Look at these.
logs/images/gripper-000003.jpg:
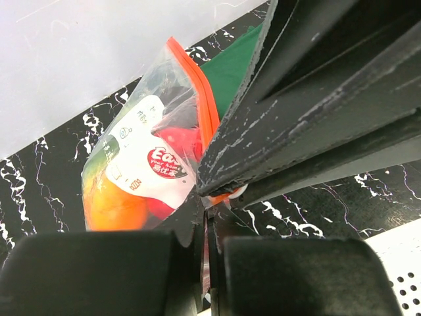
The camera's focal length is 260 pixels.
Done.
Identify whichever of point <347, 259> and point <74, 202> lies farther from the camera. Point <74, 202>.
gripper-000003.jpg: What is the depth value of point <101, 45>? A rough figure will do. About 42 cm.
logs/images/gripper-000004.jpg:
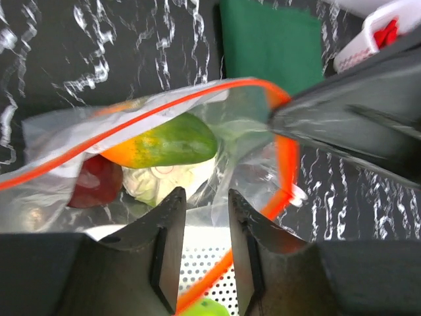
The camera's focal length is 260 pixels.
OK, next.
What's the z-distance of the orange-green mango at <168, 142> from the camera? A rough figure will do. About 23 cm.
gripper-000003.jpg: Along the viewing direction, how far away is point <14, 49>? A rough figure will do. About 36 cm.
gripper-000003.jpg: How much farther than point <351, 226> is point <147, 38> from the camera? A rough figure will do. About 16 cm.
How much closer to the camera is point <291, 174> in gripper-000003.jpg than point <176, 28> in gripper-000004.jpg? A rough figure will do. 31 cm.
